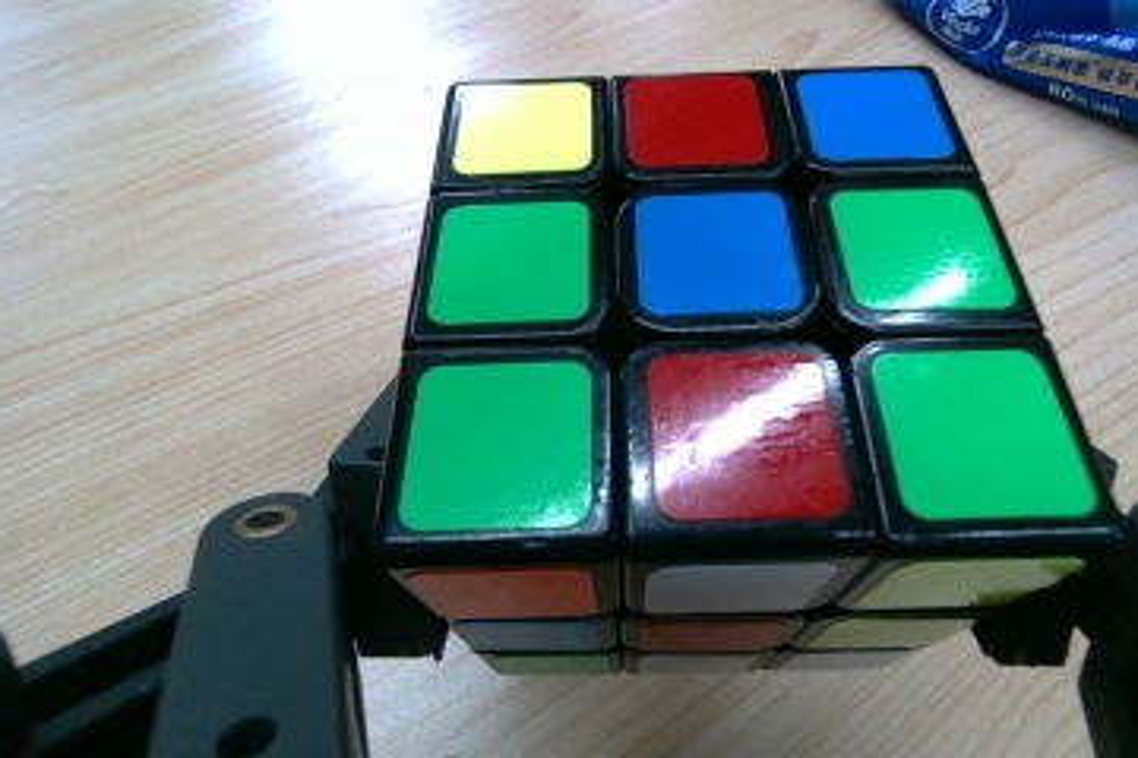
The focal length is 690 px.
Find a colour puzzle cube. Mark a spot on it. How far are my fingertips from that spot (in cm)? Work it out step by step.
Where the fingertips would meet: pixel (675, 418), depth ≈ 11.2 cm
Colour puzzle cube: pixel (741, 465), depth ≈ 6.1 cm
Ahead = object depth - fingertip depth = 6.1 - 11.2 = -5.1 cm
Right of the fingertips ≈ 0.1 cm
Down from the fingertips ≈ 0.1 cm
Straight-line distance = √(ahead² + right² + down²) = √((-5.1)² + 0.1² + 0.1²) = 5.1 cm
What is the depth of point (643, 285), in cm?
7.2
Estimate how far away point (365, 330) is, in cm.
18.1
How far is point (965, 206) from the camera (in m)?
0.076
